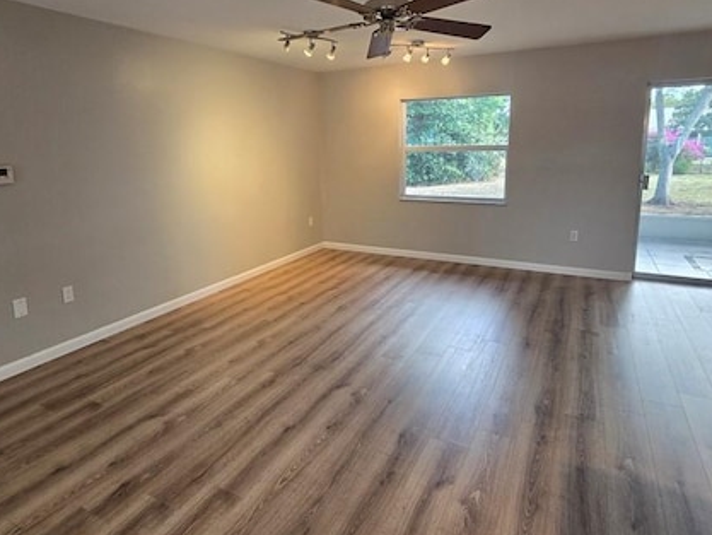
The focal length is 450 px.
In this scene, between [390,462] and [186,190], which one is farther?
[186,190]

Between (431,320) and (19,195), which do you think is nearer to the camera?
(19,195)

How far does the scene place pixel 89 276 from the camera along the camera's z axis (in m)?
3.33

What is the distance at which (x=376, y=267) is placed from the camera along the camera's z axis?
17.9 feet

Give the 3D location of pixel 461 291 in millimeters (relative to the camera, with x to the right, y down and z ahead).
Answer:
(1039, 207, 4583)

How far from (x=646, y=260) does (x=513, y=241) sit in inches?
54.9

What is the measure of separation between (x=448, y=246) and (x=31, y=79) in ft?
14.9

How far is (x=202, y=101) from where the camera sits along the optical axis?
4.04 metres

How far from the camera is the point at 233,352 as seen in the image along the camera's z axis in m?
3.28

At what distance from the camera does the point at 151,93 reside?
140 inches

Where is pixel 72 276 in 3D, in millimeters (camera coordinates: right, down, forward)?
(-2114, 49, 3213)

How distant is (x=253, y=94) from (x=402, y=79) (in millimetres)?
1893

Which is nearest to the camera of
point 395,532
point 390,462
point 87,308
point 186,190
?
point 395,532

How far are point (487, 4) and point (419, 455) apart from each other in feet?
9.64

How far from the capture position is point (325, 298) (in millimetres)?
4422

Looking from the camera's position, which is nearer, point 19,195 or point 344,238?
point 19,195

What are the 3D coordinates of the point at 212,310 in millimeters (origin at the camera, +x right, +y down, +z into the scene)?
(-1341, 371, 4108)

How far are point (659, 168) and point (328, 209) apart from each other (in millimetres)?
3875

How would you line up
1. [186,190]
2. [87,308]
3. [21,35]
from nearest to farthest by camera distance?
[21,35] < [87,308] < [186,190]

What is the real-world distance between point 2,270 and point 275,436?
210 centimetres

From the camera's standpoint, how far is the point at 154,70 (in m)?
3.53

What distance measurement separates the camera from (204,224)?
4317 millimetres

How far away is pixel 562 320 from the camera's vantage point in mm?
3862
